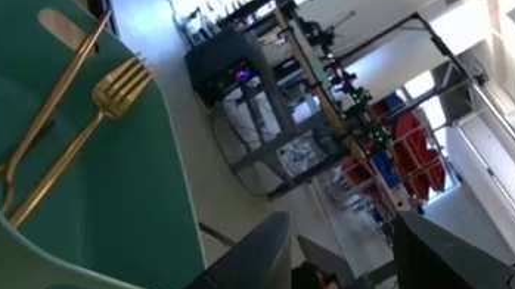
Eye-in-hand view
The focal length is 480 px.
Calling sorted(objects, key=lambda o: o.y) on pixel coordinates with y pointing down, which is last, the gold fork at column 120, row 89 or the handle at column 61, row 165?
the handle
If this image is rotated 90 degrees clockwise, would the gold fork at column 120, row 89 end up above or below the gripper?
above
